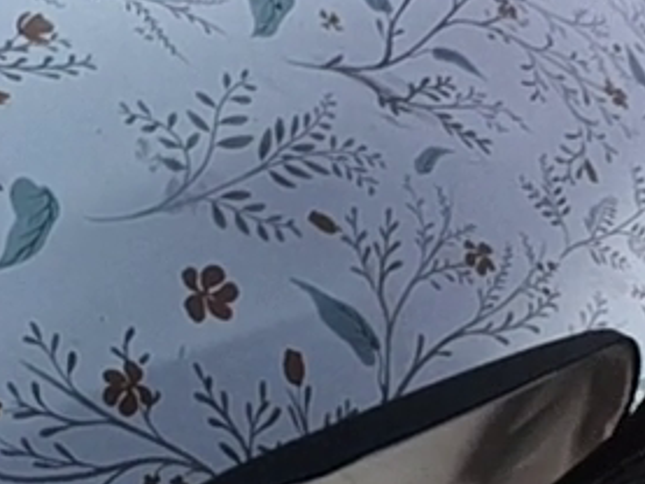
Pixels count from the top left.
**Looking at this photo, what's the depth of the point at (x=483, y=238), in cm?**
27.1 cm

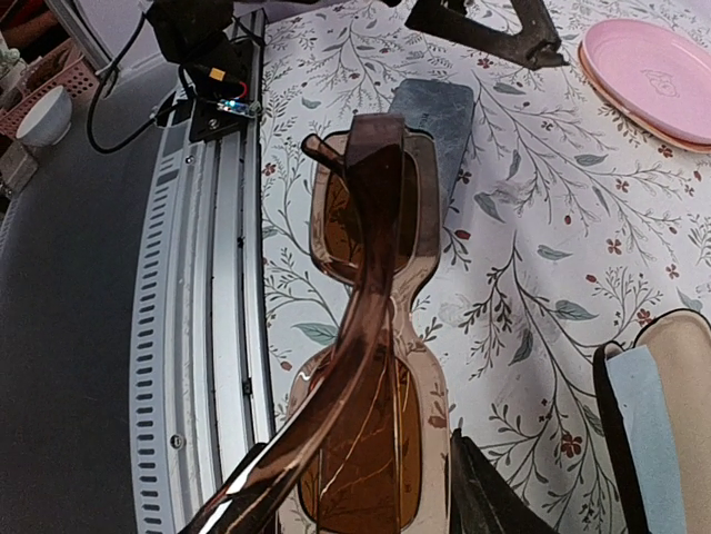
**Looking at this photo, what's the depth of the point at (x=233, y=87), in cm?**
38.2 cm

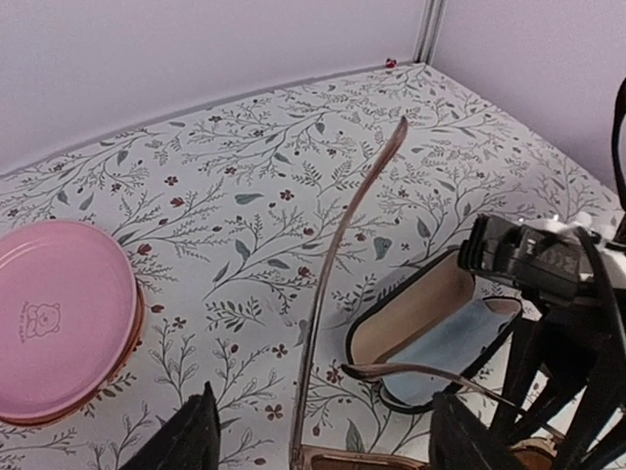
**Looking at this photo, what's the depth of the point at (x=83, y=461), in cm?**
23.6 cm

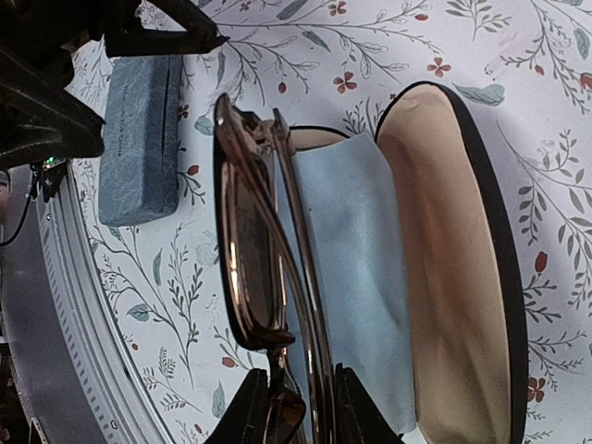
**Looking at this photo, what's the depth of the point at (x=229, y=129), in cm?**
8.4 cm

